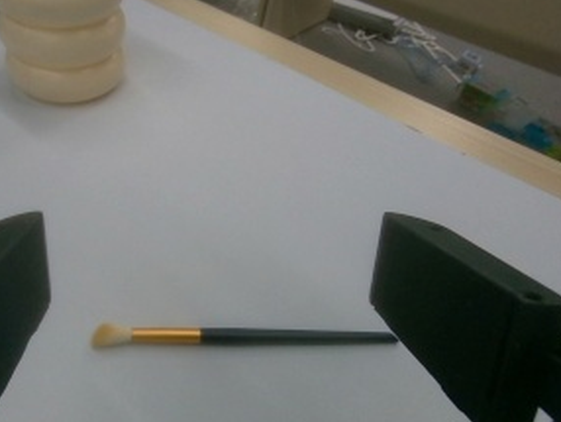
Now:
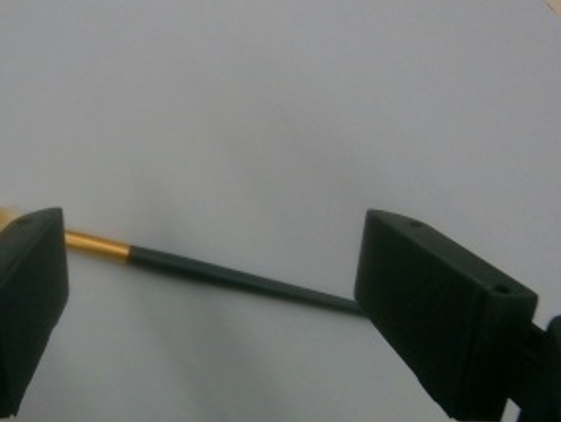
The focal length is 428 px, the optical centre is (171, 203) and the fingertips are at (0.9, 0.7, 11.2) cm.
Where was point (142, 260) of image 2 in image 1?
[211, 337]
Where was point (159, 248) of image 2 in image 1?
[222, 326]
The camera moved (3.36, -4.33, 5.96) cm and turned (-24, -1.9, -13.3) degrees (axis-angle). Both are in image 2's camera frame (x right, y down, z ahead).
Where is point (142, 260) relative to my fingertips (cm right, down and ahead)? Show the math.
Match in image 1: (211, 337)
Lens distortion: small
With the camera's turn undone = (211, 337) rotated by (24, 1.9, 13.3) degrees = (213, 162)
Shift in y = 162 − 260 = -98 px
Pixels from centre = 162 − 203 = -41 px
Depth = (focal length × move down − pixels from centre × move ahead) / shift = (428 × (-4.33) − (-41) × 5.96) / (-98) = (-1853.24 − (-244.36)) / (-98) = -1608.88 / (-98) = 16.4 cm
Right of the camera = (x − centre x) × depth / focal length = (142 − 171) × 16.4 / 428 = -1.1 cm
Down from the camera = (y − centre y) × depth / focal length = (260 − 203) × 16.4 / 428 = 2.2 cm
Offset = (right, down, depth) − fingertips = (-1.1, 2.2, 16.4) − (0.9, 0.7, 11.2) = (-2.0, 1.5, 5.2) cm
Would the fingertips close on that exact spot? no
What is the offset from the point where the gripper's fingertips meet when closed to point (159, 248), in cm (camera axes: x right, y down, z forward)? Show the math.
Match in image 1: (222, 326)
Lens distortion: small
With the camera's turn undone = (222, 326) rotated by (24, 1.9, 13.3) degrees = (226, 155)
Shift in y = 155 − 248 = -93 px
Pixels from centre = 155 − 203 = -48 px
Depth = (focal length × move down − pixels from centre × move ahead) / shift = (428 × (-4.33) − (-48) × 5.96) / (-93) = (-1853.24 − (-286.08)) / (-93) = -1567.16 / (-93) = 16.9 cm
Right of the camera = (x − centre x) × depth / focal length = (159 − 171) × 16.9 / 428 = -0.5 cm
Down from the camera = (y − centre y) × depth / focal length = (248 − 203) × 16.9 / 428 = 1.8 cm
Offset = (right, down, depth) − fingertips = (-0.5, 1.8, 16.9) − (0.9, 0.7, 11.2) = (-1.4, 1.1, 5.7) cm
Would the fingertips close on that exact spot? no
